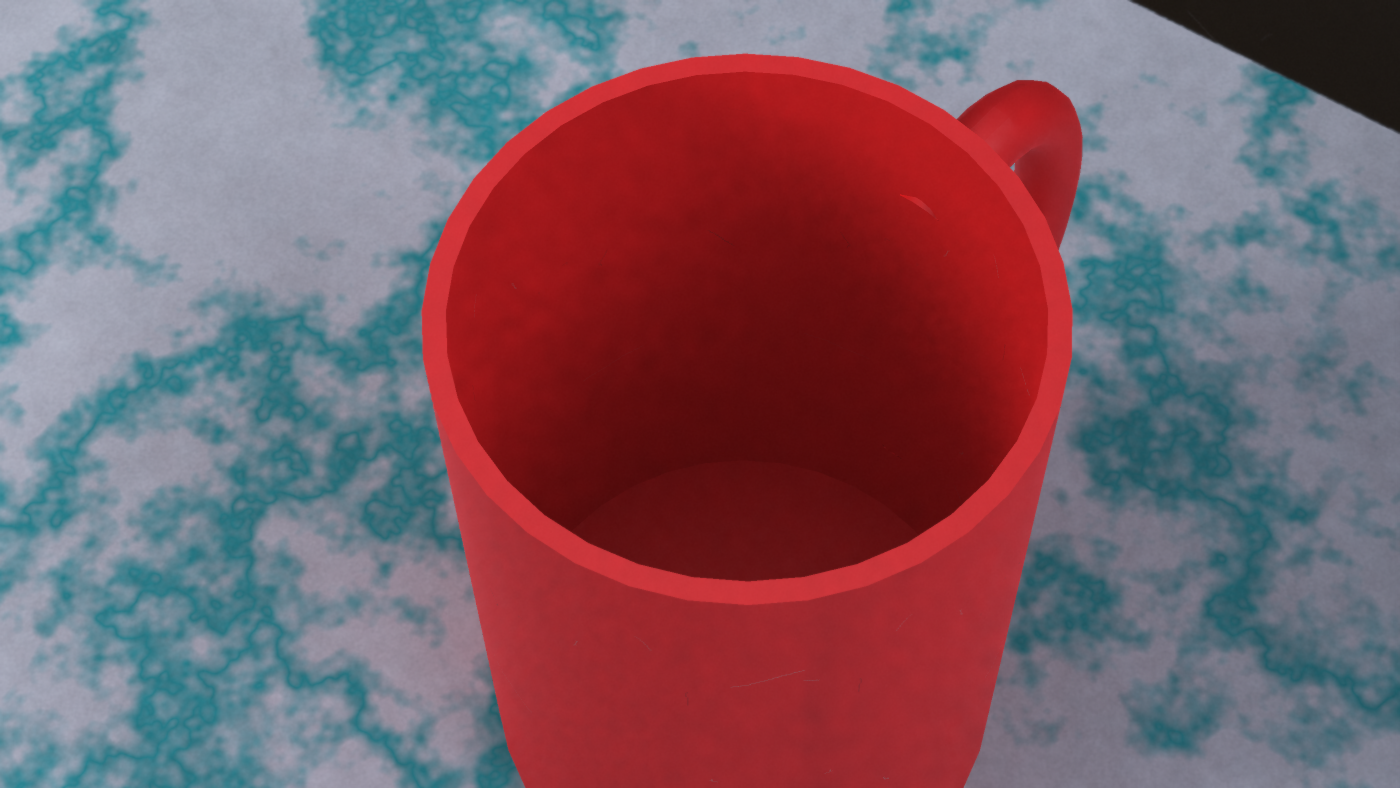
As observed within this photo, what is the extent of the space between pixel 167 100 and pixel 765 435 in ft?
0.454

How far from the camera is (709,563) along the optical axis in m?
0.393

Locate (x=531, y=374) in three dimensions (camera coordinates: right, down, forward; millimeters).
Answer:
(-25, -3, 346)

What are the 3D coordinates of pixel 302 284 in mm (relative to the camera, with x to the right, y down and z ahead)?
(-71, -20, 427)

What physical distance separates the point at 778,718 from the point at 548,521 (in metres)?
0.045

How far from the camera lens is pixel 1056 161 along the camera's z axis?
348mm

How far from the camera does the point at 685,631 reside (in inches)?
11.04

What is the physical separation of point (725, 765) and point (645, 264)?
7.5 centimetres

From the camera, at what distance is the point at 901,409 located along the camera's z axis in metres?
0.369

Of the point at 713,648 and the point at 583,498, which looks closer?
the point at 713,648

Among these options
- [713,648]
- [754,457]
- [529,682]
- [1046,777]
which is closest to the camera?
[713,648]

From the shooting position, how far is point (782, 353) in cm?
37.2

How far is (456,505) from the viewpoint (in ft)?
1.008

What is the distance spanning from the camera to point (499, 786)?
14.86 inches

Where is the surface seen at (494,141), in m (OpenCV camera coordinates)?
(-0.038, -0.047, 0.442)

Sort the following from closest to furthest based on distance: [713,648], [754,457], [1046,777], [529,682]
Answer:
[713,648] → [529,682] → [1046,777] → [754,457]

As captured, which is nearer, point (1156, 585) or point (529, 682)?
point (529, 682)

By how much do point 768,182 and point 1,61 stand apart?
0.190m

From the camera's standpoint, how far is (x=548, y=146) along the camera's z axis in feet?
1.013

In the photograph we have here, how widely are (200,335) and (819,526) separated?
4.57 inches

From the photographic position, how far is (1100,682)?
0.385 meters

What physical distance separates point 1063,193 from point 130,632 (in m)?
0.168
